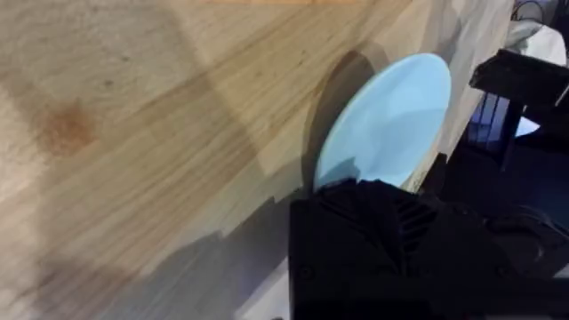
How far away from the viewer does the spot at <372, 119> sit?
179 millimetres or so.
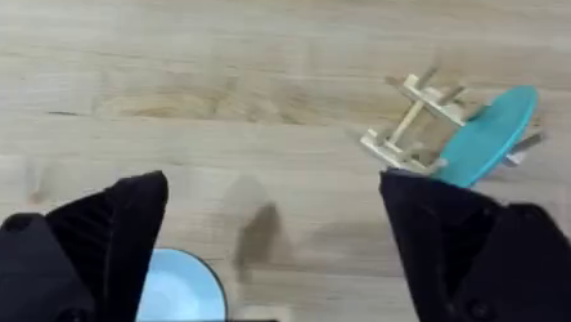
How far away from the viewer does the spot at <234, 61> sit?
465 millimetres or so.
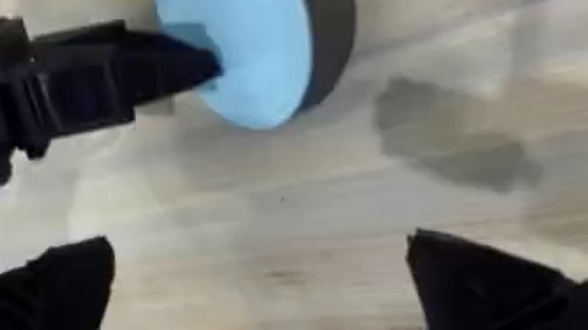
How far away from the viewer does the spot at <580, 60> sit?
279 millimetres or so.
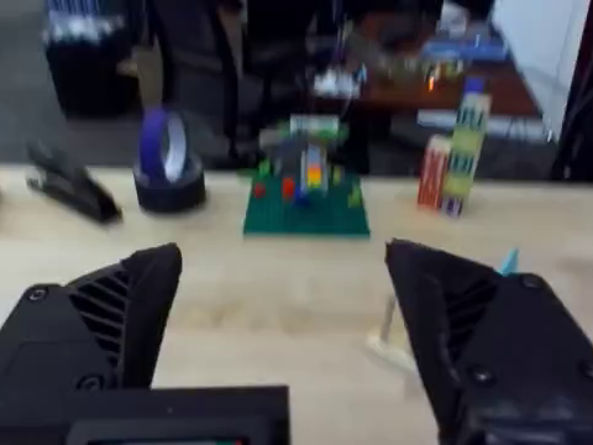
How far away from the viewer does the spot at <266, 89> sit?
1984 millimetres or so.
